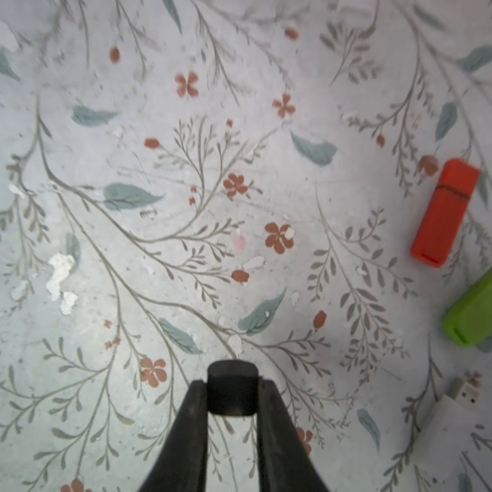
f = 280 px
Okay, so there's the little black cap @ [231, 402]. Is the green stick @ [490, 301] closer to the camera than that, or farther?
farther
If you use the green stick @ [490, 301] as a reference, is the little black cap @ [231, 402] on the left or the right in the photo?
left
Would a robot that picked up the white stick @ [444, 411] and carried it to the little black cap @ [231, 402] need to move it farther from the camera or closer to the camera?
closer
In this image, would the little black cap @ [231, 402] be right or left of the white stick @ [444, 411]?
left
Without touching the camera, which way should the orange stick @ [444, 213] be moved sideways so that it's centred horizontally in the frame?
left
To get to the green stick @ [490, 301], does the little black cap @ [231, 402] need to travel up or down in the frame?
up
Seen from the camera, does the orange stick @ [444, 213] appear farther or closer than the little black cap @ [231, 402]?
farther
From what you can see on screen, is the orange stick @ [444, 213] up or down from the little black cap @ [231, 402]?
up
